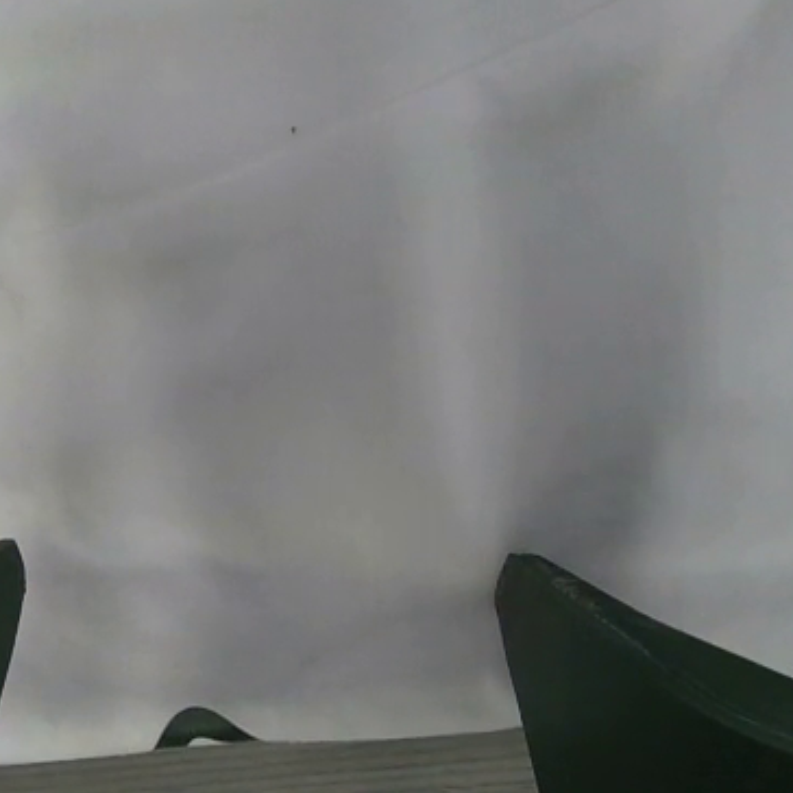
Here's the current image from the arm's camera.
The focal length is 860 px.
Question: how far forward along the gripper's pointing direction is the white cloth at (284, 288) relative to the finger tips
Measure in cm. Round it. Answer in JSON.
Answer: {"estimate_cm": 4}

